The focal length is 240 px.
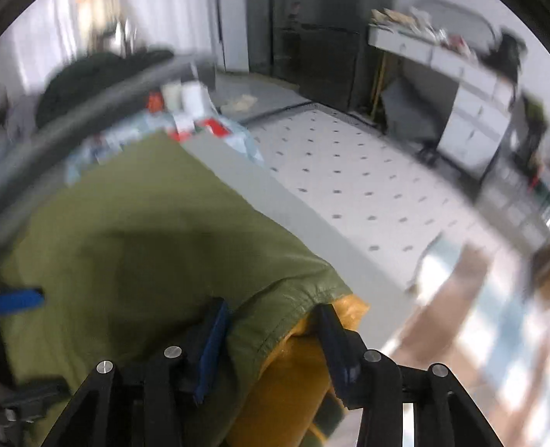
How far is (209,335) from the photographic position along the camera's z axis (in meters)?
0.08

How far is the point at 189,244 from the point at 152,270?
2.7cm

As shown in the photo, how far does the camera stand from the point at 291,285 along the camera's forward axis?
0.347ft

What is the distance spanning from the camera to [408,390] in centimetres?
5.6

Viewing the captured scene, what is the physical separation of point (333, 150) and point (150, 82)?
3.028 feet

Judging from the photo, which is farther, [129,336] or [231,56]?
[231,56]

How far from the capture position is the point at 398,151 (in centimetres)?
121.0

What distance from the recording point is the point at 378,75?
113.3 cm

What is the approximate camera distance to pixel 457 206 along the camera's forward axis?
0.94 m

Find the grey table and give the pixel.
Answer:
(267, 186)

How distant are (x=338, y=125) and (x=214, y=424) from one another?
153.5cm

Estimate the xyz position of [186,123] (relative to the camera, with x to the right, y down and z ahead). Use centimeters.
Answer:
(-23.1, -26.9, 56.3)

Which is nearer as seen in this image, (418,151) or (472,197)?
(472,197)

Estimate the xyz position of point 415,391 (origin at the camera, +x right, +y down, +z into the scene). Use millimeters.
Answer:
(49, 55, 55)

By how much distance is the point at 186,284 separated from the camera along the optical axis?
115 mm

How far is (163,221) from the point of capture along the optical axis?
0.14 meters

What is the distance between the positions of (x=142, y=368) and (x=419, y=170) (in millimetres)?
1378

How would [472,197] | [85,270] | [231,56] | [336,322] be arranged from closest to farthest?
[336,322] < [85,270] < [472,197] < [231,56]
